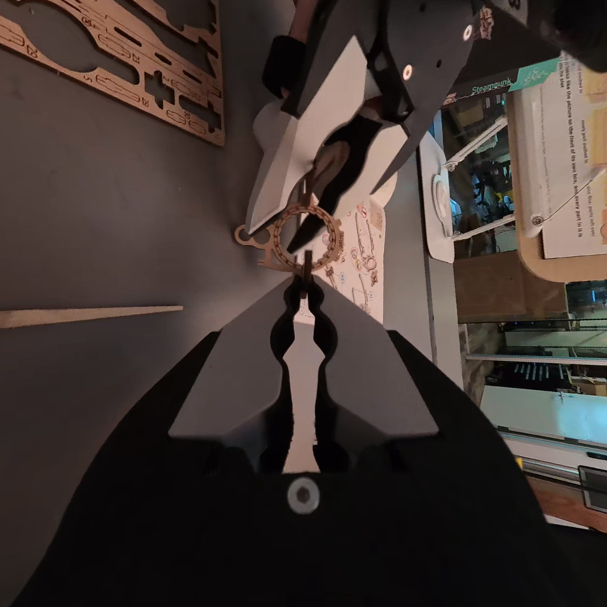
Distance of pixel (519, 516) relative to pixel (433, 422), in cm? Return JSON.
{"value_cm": 2.1}
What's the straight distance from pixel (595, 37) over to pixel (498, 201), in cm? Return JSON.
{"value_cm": 605.7}
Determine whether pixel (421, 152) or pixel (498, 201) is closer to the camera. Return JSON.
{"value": "pixel (421, 152)"}
